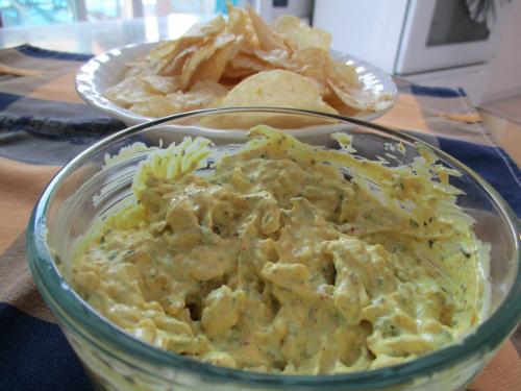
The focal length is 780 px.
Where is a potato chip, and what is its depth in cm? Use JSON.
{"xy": [203, 57], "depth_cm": 59.2}
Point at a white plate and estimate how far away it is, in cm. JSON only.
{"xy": [129, 54], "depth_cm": 66.7}
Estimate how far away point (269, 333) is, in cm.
38.3
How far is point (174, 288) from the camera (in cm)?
39.8
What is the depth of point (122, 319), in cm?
37.3
